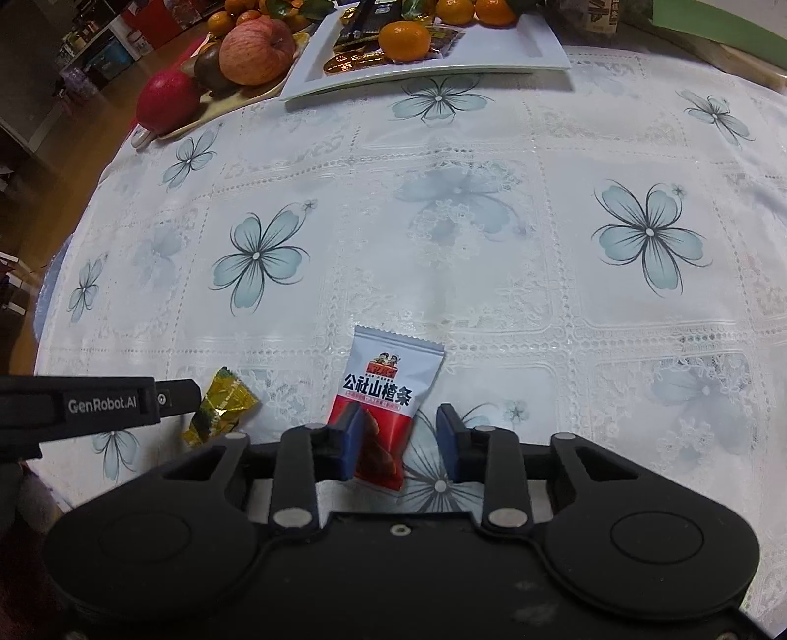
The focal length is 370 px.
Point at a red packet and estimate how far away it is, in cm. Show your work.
Position in the image: (392, 369)
Edges: (359, 476), (401, 335)
Size in the image = sqrt((401 - 359)**2 + (476 - 335)**2) = 147 px
True size ~ 7.2 cm
Depth = focal length * true size / size in the image = 370 * 7.2 / 147 = 18.1 cm
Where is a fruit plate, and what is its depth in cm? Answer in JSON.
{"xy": [529, 45], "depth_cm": 24.3}
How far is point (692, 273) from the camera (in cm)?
16.2
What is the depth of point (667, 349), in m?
0.155
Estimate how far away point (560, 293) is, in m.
0.178
